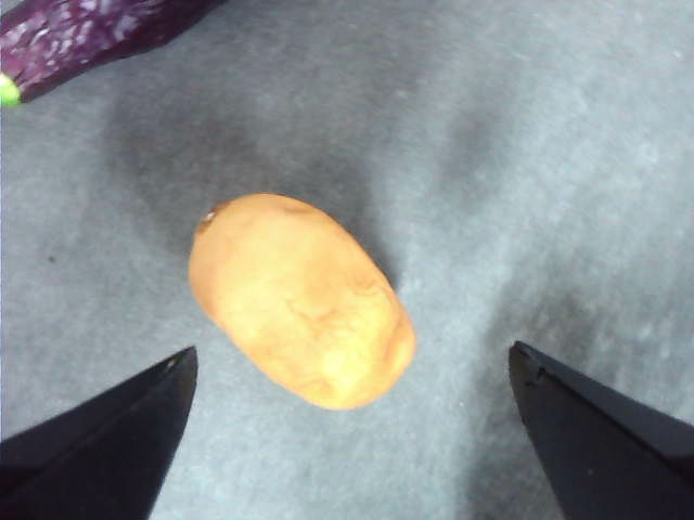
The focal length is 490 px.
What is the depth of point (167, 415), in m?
0.113
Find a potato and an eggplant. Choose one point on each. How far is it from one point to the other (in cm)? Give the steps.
Potato: at (299, 300), depth ≈ 15.8 cm
Eggplant: at (86, 38), depth ≈ 15.2 cm
Offset in the image plane ≈ 10.4 cm
Depth offset = 15.8 - 15.2 = 0.6 cm
Distance = sqrt(offset in the image plane^2 + depth offset^2) = sqrt(10.4^2 + 0.6^2) = 10.4 cm
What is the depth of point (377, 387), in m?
0.181
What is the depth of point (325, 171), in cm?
21.5
